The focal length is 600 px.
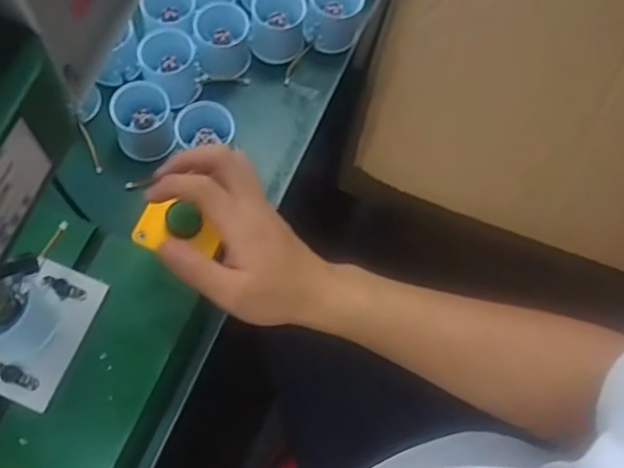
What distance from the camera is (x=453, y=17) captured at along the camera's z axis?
1.606 feet

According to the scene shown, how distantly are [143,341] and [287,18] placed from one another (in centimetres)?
34.7

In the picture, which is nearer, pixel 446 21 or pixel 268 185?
pixel 446 21

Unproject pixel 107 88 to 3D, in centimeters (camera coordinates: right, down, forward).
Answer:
(-19.9, -14.0, 56.7)

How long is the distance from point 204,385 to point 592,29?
596mm

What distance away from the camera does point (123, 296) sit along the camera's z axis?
1.425ft

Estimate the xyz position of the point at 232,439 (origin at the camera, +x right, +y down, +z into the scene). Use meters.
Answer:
(-0.108, 0.276, 0.790)

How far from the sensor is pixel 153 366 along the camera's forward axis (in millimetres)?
427

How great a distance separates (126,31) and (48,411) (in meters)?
0.350

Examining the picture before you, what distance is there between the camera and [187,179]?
38.2 centimetres

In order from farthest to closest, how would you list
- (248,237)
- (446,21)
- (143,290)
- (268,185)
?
(268,185), (446,21), (143,290), (248,237)

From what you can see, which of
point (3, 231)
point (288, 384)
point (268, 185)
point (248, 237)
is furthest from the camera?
point (288, 384)

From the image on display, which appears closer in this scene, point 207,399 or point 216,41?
point 216,41

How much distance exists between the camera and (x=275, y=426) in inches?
31.05

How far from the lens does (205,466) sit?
0.786 m

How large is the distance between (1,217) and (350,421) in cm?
64.8

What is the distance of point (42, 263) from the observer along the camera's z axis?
16.89 inches

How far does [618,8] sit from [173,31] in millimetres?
368

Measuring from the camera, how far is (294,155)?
1.865 feet

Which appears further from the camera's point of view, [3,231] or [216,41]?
[216,41]

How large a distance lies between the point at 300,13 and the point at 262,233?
0.292 meters

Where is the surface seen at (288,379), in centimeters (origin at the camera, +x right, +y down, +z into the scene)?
(-3.2, 19.1, 78.4)

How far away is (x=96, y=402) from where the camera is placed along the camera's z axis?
410 millimetres
